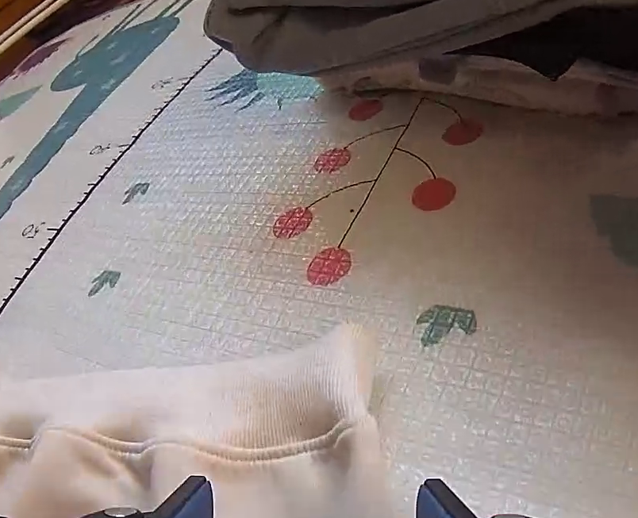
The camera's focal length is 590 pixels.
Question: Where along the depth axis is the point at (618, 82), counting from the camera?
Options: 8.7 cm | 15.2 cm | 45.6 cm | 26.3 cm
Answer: 26.3 cm

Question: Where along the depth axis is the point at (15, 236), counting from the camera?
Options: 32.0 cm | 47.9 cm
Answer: 47.9 cm

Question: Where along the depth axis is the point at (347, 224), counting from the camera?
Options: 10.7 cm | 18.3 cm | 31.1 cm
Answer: 31.1 cm

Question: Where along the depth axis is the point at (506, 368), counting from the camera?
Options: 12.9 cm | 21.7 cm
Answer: 21.7 cm

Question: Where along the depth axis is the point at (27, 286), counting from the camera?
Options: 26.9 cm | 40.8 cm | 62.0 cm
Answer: 40.8 cm

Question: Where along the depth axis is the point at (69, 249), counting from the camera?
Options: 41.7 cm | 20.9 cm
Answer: 41.7 cm

